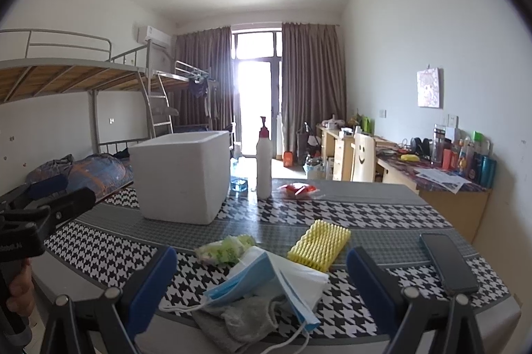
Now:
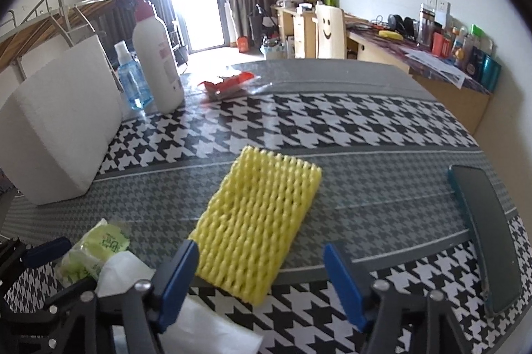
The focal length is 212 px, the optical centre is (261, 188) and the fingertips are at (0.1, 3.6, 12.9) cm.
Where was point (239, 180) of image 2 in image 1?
[315, 231]
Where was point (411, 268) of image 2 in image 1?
[393, 270]
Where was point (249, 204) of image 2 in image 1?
[320, 239]
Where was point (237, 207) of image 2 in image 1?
[314, 240]
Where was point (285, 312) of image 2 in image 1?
[335, 278]
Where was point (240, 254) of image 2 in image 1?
[317, 256]
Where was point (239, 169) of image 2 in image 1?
[315, 227]
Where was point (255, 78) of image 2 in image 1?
[316, 190]
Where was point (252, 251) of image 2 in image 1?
[322, 253]
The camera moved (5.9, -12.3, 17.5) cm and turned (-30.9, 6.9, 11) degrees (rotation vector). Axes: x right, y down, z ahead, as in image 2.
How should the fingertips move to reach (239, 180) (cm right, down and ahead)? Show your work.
Same point in image 1: (315, 231)
Lens distortion: small
Corrected for the turn = (315, 231) rotated by (30.9, -6.9, -11) degrees = (286, 105)
Parallax in y = 105 − 180 = -75 px
Pixels from centre = 105 − 188 = -83 px
Depth = (focal length × move down − pixels from centre × move ahead) / parallax = (212 × (-12.3) − (-83) × 17.5) / (-75) = (-2607.6 − (-1452.5)) / (-75) = -1155.1 / (-75) = 15.4 cm
Right of the camera = (x − centre x) × depth / focal length = (239 − 261) × 15.4 / 212 = -1.6 cm
Down from the camera = (y − centre y) × depth / focal length = (180 − 188) × 15.4 / 212 = -0.6 cm
Offset = (right, down, depth) − fingertips = (-1.6, -0.6, 15.4) − (0.1, 3.6, 12.9) = (-1.7, -4.2, 2.5) cm
Between the fingers? no
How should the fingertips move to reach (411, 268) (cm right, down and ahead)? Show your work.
Same point in image 1: (393, 270)
Lens distortion: significant, but it mostly cancels in the depth
Corrected for the turn = (393, 270) rotated by (30.9, -6.9, -11) degrees = (358, 129)
Parallax in y = 129 − 268 = -139 px
Pixels from centre = 129 − 188 = -59 px
Depth = (focal length × move down − pixels from centre × move ahead) / parallax = (212 × (-12.3) − (-59) × 17.5) / (-139) = (-2607.6 − (-1032.5)) / (-139) = -1575.1 / (-139) = 11.3 cm
Right of the camera ≈ 10.6 cm
Down from the camera ≈ 5.7 cm
Offset = (right, down, depth) − fingertips = (10.6, 5.7, 11.3) − (0.1, 3.6, 12.9) = (10.5, 2.1, -1.6) cm
Between the fingers? no
